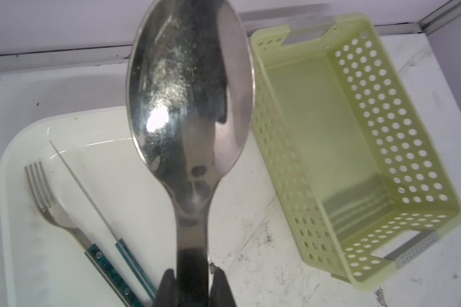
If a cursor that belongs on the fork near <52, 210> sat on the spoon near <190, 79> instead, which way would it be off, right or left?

Right

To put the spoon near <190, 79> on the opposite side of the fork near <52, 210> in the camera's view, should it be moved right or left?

Left

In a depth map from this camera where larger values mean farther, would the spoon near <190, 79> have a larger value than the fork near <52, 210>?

No

